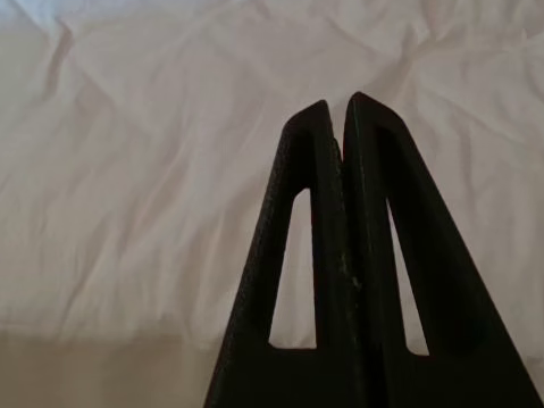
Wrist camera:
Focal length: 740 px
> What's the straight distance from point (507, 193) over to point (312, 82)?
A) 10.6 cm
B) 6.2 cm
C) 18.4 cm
C) 18.4 cm
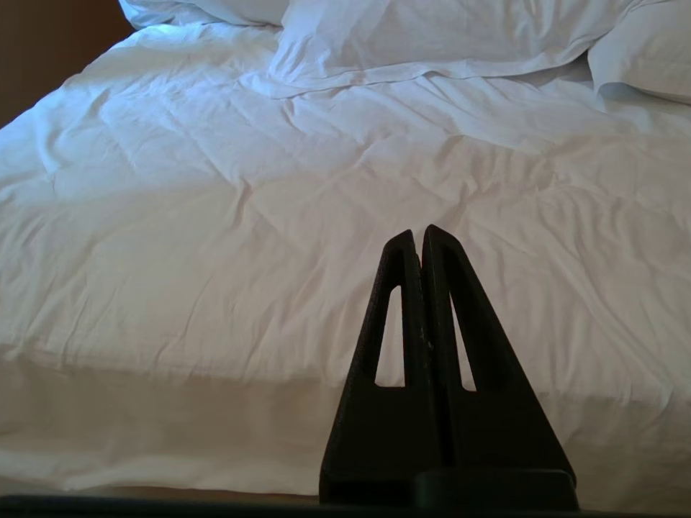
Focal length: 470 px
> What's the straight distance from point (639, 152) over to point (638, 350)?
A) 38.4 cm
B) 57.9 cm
A) 38.4 cm
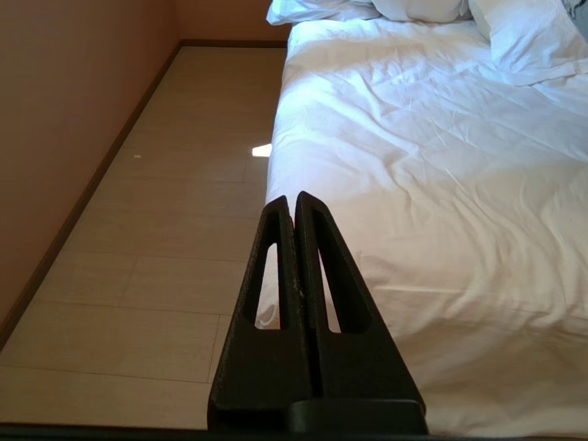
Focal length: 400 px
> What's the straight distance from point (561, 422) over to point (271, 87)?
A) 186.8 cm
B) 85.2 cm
A) 186.8 cm
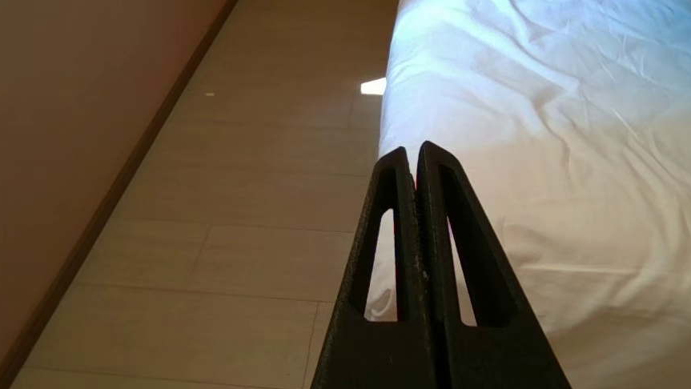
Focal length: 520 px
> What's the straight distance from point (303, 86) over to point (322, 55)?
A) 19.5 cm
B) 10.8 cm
A) 19.5 cm
